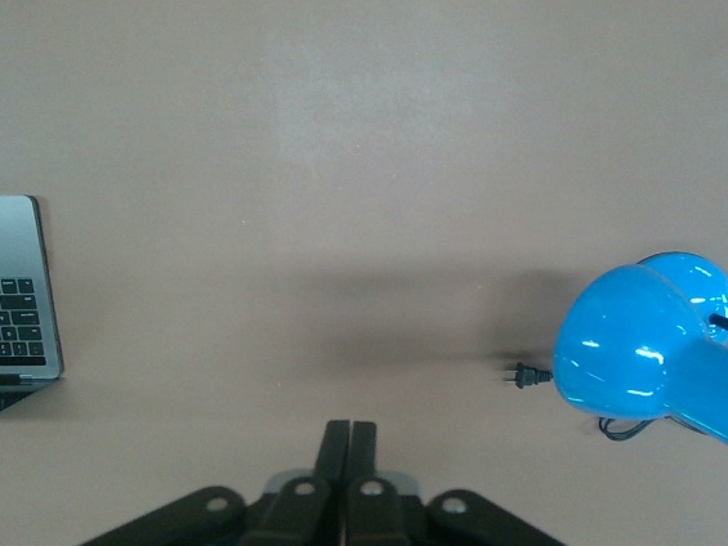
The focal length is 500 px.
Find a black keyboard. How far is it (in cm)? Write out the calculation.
Location: (5, 332)
Endpoints: (8, 278), (8, 365)
Apparent size = 365 − 278 = 87 px
Real size ≈ 10.3 cm
Depth = focal length × real size / apparent size = 500 × 10.3 / 87 = 59.2 cm
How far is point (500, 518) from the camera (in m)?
0.106
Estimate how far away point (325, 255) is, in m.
0.549
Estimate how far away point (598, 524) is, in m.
0.610
